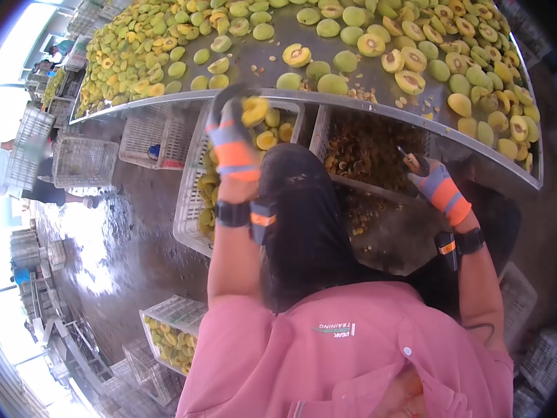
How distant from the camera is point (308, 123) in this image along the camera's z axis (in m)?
0.68

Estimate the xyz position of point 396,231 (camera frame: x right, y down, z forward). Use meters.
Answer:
(0.466, 0.081, 0.751)

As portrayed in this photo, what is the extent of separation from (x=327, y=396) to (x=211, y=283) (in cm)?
26.0

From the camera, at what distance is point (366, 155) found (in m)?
0.65

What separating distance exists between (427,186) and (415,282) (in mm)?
231

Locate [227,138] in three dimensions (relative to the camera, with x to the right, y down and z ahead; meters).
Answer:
(-0.063, -0.088, 0.253)

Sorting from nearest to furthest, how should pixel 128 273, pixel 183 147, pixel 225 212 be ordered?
pixel 225 212 → pixel 183 147 → pixel 128 273

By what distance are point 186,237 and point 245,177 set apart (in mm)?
548

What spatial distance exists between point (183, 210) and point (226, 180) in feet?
1.72

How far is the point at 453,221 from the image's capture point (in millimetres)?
267

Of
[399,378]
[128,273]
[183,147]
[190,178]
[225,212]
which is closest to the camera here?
[399,378]

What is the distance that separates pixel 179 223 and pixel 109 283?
1.53m

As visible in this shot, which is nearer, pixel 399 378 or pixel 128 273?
pixel 399 378

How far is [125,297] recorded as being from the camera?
4.545 ft

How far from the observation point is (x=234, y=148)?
257 millimetres

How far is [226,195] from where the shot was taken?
0.28m

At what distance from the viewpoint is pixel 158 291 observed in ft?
3.98

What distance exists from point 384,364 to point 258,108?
1.143ft

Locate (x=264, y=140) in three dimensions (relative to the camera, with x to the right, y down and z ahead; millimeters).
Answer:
(-41, -205, 621)

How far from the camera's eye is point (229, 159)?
0.27m

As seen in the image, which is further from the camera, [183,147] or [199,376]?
[183,147]

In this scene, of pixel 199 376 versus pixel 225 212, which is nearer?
pixel 199 376

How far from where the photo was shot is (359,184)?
50.4cm
